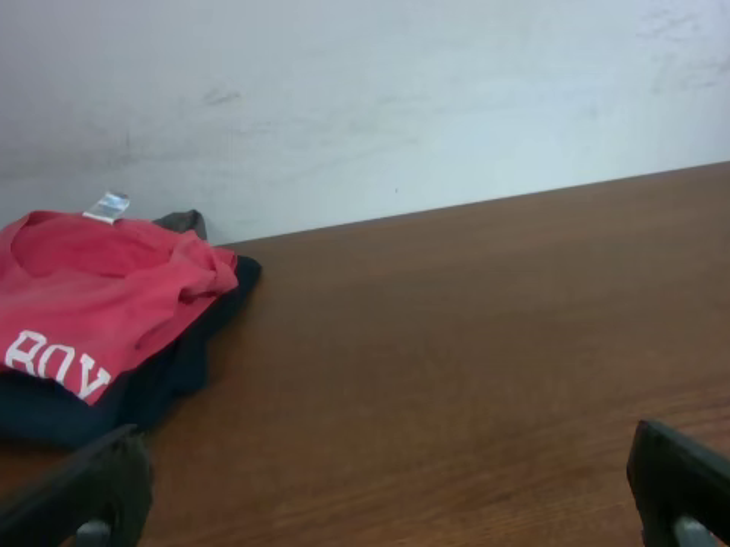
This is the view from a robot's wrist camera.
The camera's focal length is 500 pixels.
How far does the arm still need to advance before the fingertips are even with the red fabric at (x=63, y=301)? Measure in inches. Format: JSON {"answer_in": 8.8}
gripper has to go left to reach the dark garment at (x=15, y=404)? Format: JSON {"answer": true}
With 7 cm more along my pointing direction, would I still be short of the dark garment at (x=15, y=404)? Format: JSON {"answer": true}
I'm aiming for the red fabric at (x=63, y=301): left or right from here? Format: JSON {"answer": "left"}
